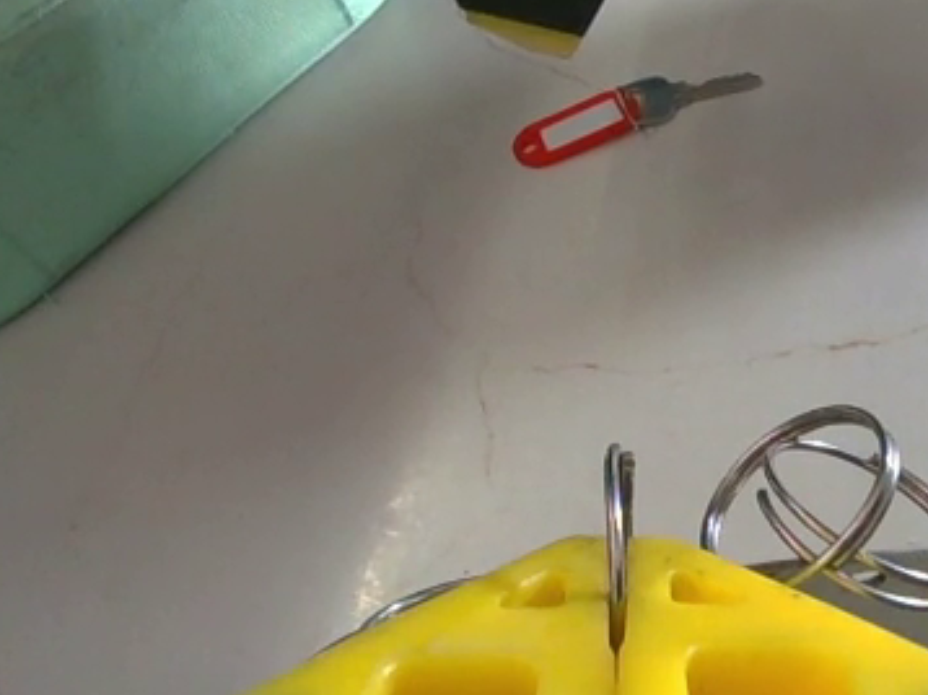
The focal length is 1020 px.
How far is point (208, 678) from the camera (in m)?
0.27
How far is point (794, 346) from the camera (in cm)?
29.6
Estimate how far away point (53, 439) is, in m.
0.33
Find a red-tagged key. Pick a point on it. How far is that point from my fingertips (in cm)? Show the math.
Where the fingertips would meet: at (622, 596), depth ~ 9.4 cm
Red-tagged key: at (646, 102), depth ~ 37.4 cm
Forward = object depth - fingertip depth = 37.4 - 9.4 = 28.0 cm
Right of the fingertips ~ 1.3 cm
Down from the fingertips ~ -7.7 cm
Total distance = sqrt(forward**2 + right**2 + down**2) = sqrt(28.0**2 + 1.3**2 + (-7.7)**2) = 29.1 cm
